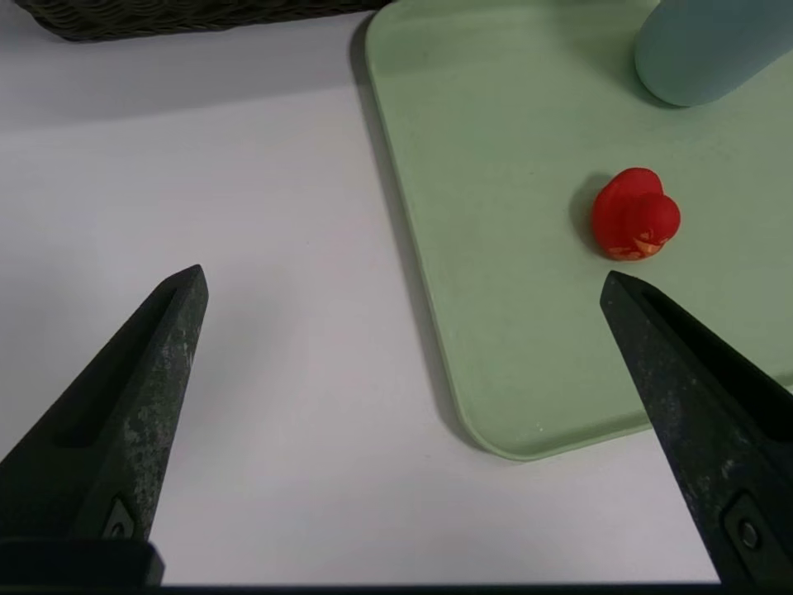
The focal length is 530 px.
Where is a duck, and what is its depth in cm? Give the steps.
Location: (635, 216)
Opposite edges: (609, 181), (656, 253)
Span in pixels = sqrt((656 - 609)**2 + (253 - 181)**2) = 86 px
True span ~ 4.7 cm
Distance from the camera = focal length * true span / span in pixels = 530 * 4.7 / 86 = 29.0 cm
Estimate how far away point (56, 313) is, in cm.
26.3
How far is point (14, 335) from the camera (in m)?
0.258
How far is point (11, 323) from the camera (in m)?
0.259
